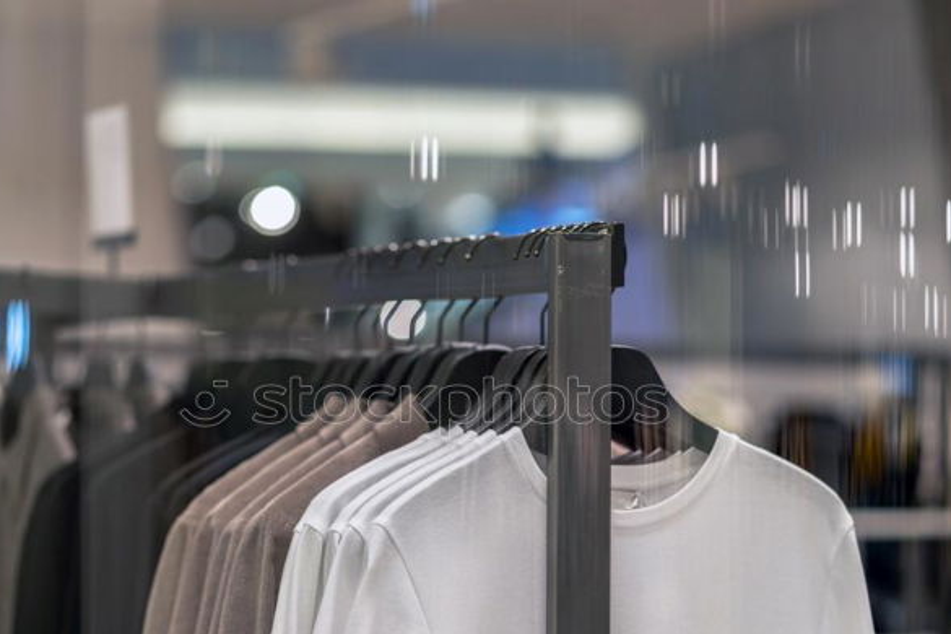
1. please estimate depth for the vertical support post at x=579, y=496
2.19 m.
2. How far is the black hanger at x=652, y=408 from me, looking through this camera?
2.29 m.
